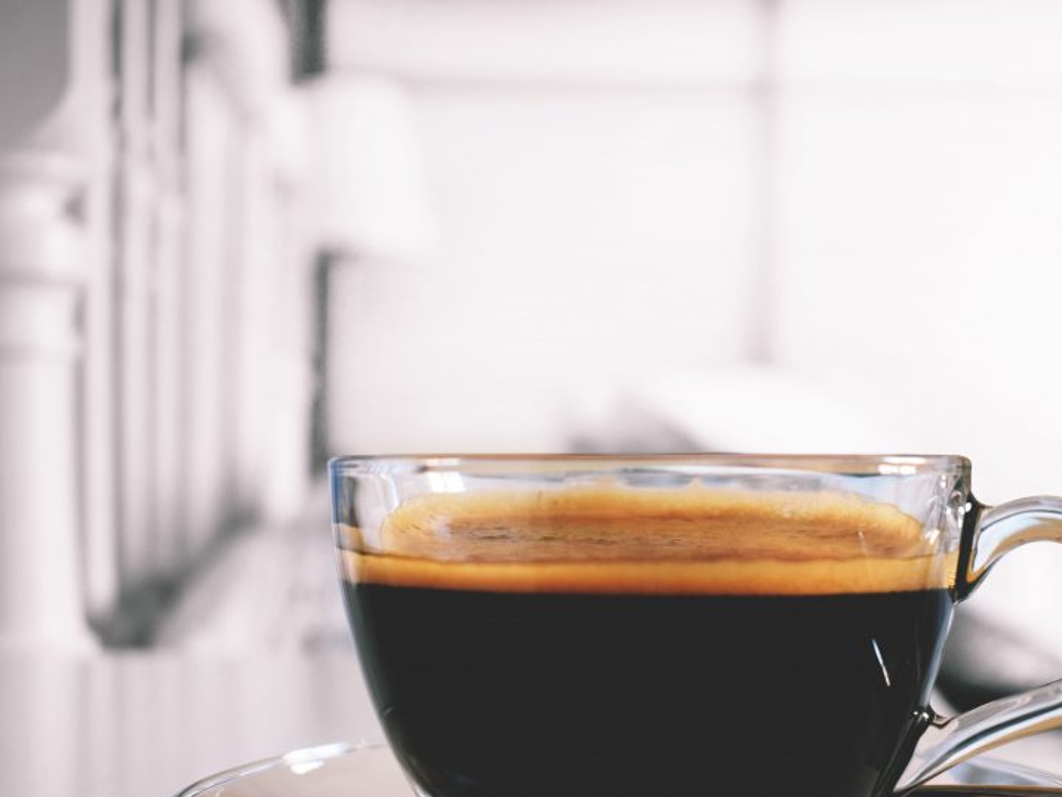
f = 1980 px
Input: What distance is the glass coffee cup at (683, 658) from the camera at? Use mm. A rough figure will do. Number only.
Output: 282
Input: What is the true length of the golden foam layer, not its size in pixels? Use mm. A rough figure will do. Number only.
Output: 87
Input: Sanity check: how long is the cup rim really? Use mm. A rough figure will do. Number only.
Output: 91
